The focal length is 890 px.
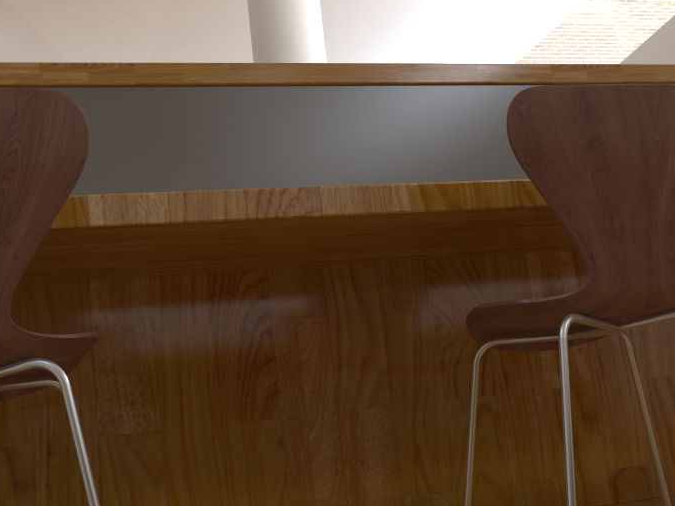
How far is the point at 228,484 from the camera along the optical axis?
1701 mm

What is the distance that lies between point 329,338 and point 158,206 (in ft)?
1.99

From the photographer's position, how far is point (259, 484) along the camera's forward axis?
1.72 m

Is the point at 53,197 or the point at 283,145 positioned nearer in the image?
the point at 53,197

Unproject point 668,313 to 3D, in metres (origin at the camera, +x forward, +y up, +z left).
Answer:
(1.36, -0.09, -0.50)

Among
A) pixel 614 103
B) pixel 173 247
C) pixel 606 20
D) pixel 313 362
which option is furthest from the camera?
pixel 606 20

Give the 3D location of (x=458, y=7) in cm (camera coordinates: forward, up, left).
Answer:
(655, 180, -89)

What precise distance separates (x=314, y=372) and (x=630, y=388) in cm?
72

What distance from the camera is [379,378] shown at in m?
1.82

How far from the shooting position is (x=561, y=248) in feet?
6.41

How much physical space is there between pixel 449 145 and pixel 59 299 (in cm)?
92

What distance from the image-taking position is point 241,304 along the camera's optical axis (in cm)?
178

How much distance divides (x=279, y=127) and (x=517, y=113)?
2.49 feet

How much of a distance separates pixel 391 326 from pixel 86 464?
0.92 metres

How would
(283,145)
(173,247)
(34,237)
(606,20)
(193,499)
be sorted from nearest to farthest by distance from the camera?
(34,237) → (173,247) → (193,499) → (283,145) → (606,20)

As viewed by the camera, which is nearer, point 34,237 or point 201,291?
point 34,237

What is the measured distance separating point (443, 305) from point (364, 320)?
0.59 ft

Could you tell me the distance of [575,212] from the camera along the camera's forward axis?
1282mm

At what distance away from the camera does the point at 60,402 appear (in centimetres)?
165

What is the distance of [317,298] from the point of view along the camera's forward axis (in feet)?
5.98

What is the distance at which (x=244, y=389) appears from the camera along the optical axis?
5.72 feet

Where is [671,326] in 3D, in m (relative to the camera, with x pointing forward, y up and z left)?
(2.04, -0.17, -0.76)

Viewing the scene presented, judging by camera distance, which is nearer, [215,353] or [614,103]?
[614,103]
